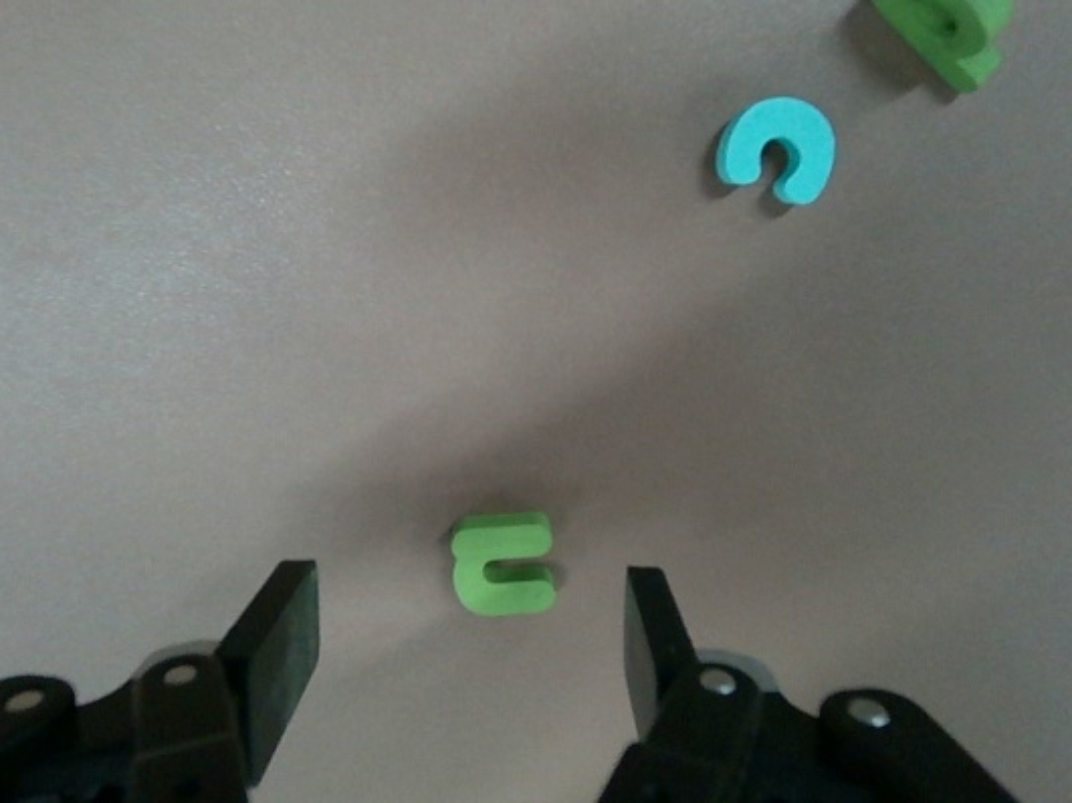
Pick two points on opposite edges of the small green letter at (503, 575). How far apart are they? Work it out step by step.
True size ≈ 2.5 cm
Opposite edges: (500, 516), (505, 615)
Size in pixels = √((505 − 500)² + (615 − 516)²) = 99 px
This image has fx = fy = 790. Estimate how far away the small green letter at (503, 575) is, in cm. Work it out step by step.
Distance = focal length × true size / size in pixels = 790 × 2.5 / 99 = 19.9 cm
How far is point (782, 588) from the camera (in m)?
0.20
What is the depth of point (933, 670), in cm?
20.9
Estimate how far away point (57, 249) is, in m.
0.18
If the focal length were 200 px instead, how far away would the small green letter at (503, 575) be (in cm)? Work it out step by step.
Distance = focal length × true size / size in pixels = 200 × 2.5 / 99 = 5.1 cm
